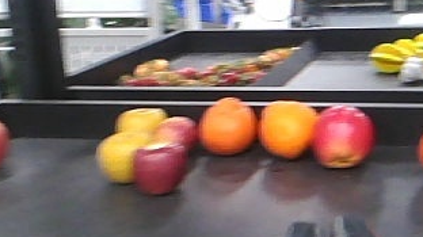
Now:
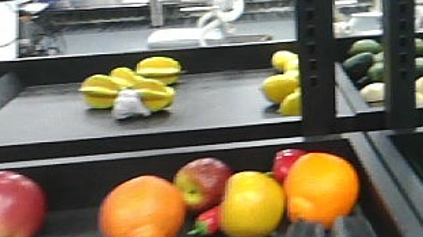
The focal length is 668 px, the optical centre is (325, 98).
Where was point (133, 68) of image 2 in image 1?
[413, 40]
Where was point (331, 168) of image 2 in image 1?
out of view
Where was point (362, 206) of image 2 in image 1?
out of view
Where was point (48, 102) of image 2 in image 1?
[341, 64]
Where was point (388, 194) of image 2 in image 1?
out of view
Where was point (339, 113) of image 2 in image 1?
out of view
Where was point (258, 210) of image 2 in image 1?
out of view
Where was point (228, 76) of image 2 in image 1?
out of view
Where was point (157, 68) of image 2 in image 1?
out of view
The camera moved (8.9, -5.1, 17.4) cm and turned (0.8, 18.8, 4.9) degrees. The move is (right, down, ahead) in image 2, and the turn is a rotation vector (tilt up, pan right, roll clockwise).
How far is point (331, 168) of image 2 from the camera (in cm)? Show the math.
Match in image 1: out of view, so can't triangulate
Depth by eye ≈ 81.8 cm
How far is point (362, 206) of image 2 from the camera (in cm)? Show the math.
Match in image 1: out of view, so can't triangulate
Depth by eye ≈ 86.0 cm
